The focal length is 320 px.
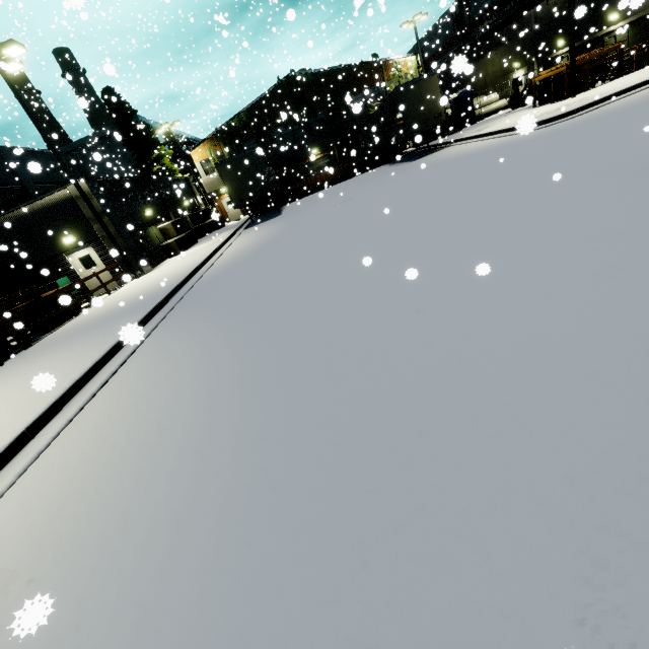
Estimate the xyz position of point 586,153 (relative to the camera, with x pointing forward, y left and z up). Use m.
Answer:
(7.62, -6.16, 4.01)

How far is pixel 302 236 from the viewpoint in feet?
38.3

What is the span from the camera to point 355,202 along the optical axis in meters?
14.4

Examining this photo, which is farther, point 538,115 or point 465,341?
point 538,115

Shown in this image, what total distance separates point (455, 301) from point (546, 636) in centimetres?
307

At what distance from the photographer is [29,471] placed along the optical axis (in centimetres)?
406

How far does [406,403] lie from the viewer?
2771 millimetres

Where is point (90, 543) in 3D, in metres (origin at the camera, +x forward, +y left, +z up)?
(2.66, 1.92, -1.79)

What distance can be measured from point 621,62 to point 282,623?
88.0 feet

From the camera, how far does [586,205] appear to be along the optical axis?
16.5ft

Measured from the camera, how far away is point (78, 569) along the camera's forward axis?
248 cm

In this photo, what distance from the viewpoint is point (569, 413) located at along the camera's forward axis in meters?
2.16

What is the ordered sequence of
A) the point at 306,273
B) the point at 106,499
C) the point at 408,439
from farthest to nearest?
the point at 306,273, the point at 106,499, the point at 408,439

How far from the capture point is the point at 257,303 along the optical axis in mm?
6684

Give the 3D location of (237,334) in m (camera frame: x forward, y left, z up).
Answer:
(5.58, 1.49, -0.17)

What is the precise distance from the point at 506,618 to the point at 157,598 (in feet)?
6.62

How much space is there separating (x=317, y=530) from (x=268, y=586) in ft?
1.31

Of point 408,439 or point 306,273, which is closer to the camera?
point 408,439

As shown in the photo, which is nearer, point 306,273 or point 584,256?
point 584,256

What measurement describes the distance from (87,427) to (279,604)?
163 inches

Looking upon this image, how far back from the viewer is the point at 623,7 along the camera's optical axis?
676 cm

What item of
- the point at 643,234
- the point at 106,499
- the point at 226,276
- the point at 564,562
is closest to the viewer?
the point at 564,562

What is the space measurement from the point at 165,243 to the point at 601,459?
2215cm
